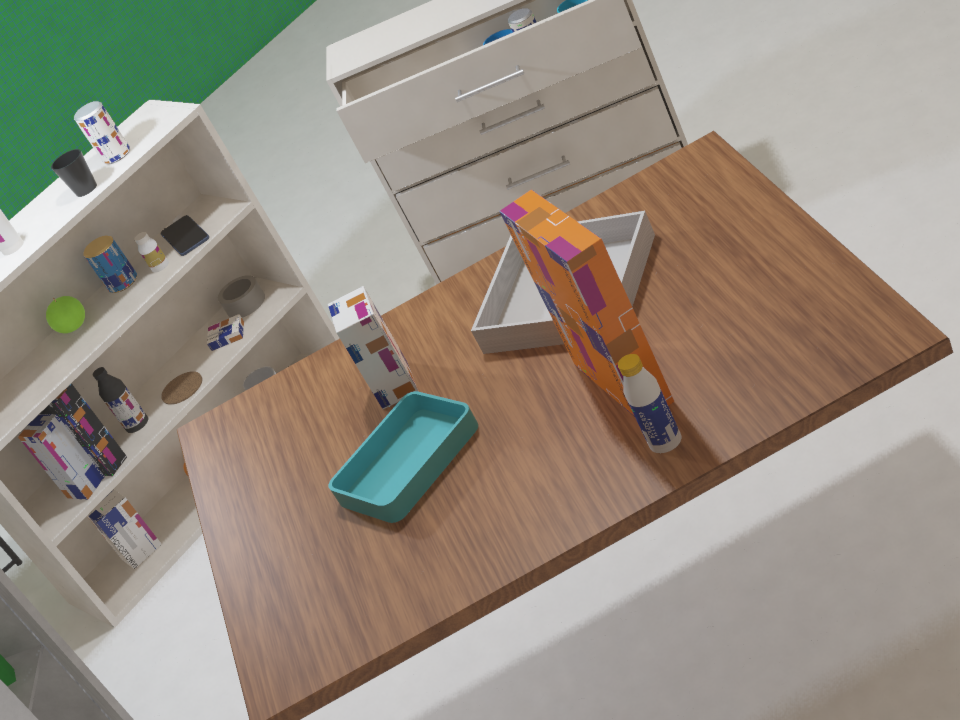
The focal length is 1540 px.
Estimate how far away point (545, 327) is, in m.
2.332
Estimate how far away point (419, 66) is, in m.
3.275
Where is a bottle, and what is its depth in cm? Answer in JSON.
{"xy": [648, 405], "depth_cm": 202.4}
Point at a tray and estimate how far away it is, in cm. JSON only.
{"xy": [403, 456], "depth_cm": 229.3}
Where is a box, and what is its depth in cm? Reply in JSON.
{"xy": [372, 347], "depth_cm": 234.1}
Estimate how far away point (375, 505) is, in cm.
218.3
